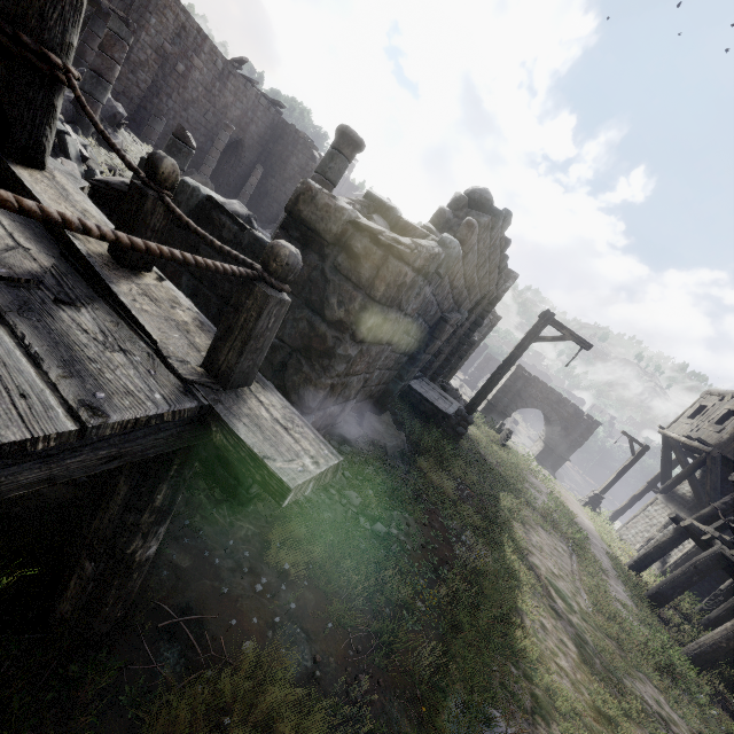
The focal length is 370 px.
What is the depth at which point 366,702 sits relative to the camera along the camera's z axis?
2.99m

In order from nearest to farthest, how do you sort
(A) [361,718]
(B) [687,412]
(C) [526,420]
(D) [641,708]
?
(A) [361,718], (D) [641,708], (B) [687,412], (C) [526,420]

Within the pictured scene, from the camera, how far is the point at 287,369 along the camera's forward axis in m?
3.71

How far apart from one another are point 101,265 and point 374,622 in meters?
3.75

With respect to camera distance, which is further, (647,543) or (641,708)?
(647,543)

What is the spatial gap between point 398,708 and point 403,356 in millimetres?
5840

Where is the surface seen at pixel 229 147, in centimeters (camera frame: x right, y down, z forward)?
(-946, -1516, 2533)

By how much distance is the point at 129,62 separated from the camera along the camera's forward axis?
16.9 meters

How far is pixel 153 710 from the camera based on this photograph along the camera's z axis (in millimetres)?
2184

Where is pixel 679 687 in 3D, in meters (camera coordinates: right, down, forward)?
(5.48, 5.62, 6.43)

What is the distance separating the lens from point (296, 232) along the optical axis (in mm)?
3646

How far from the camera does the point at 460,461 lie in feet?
33.5

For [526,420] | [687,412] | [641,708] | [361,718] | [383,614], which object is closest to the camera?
[361,718]

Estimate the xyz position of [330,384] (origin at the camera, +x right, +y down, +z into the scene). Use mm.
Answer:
(-364, 179, 3695)

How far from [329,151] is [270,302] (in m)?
6.30

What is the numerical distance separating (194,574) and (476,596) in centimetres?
404

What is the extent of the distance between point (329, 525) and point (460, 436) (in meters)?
6.79

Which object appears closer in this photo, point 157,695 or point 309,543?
point 157,695

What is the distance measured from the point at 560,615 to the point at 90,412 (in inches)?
291

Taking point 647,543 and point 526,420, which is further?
point 526,420

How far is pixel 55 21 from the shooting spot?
2.29 metres

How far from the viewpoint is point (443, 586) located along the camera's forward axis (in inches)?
188

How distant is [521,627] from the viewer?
4.57 m
